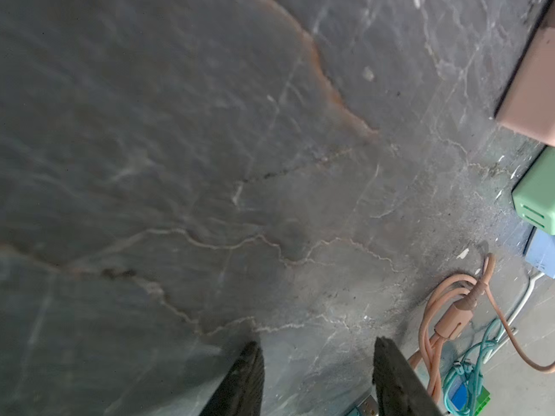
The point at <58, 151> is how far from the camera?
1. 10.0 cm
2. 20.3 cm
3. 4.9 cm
3
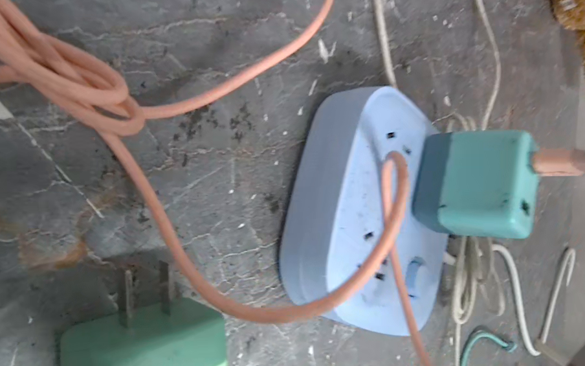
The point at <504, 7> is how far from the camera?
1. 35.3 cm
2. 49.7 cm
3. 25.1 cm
1
